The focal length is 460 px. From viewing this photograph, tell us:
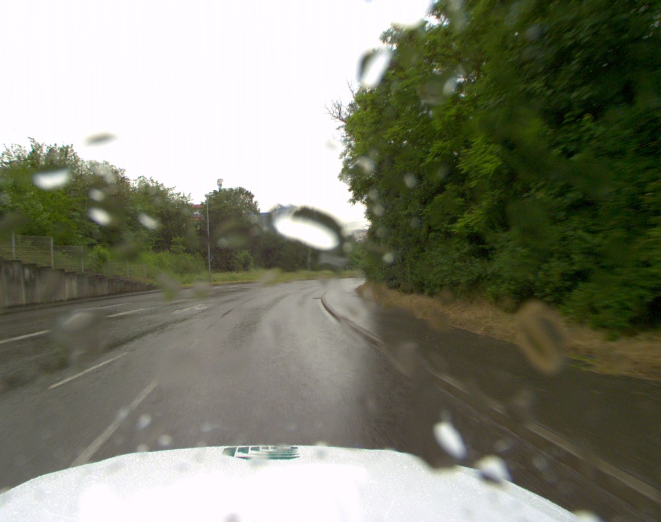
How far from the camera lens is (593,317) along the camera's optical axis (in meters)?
7.93

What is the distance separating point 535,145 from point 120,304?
53.0 ft

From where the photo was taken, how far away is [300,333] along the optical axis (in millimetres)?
11278

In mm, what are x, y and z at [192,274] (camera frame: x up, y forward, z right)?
(-1167, 38644, -12163)

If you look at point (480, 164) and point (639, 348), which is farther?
point (480, 164)

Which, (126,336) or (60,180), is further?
(60,180)

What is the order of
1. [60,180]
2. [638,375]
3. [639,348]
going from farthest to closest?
[60,180]
[639,348]
[638,375]

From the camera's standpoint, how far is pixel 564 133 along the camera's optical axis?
30.3 ft

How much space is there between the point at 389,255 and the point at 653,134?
45.7ft

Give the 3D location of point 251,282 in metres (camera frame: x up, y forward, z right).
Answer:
(-2.17, 46.57, -8.35)

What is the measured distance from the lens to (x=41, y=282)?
17.0 metres

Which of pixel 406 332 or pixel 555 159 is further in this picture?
pixel 406 332

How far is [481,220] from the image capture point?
483 inches

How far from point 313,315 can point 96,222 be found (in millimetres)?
22763

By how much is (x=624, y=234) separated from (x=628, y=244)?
1213mm

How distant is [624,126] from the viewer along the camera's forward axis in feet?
26.9

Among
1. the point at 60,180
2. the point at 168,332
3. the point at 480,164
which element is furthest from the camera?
the point at 60,180

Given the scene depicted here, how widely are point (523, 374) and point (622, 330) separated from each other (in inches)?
96.0

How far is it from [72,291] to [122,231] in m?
13.1

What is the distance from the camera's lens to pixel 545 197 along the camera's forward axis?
9.00m

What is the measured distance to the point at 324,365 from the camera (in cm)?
744

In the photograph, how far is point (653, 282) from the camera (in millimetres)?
7375

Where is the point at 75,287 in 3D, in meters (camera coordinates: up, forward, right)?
(-1.18, 19.66, -11.78)
